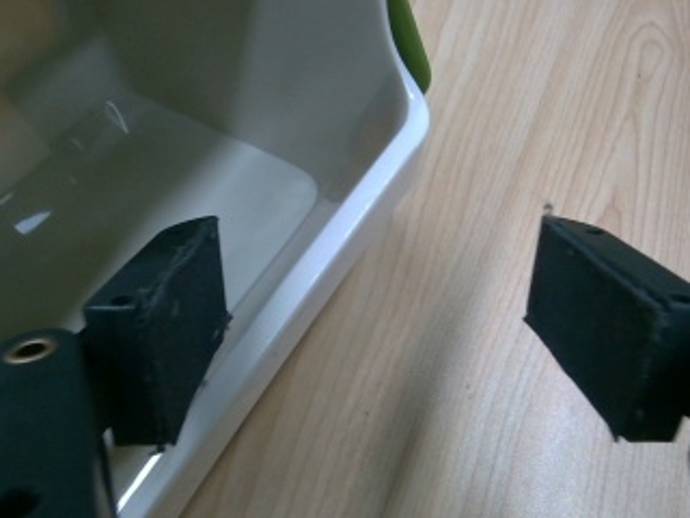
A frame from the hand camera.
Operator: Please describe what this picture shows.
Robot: The picture shows two dark gripper fingers over the edge of a glossy white plastic container with a green part near its corner, resting on a light wood-grain surface.
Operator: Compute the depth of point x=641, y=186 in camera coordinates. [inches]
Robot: Roughly 7 inches
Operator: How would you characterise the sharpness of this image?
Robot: The image is somewhat soft and lacks fine detail.
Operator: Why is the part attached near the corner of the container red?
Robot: The part near the corner of the container is green, not red.
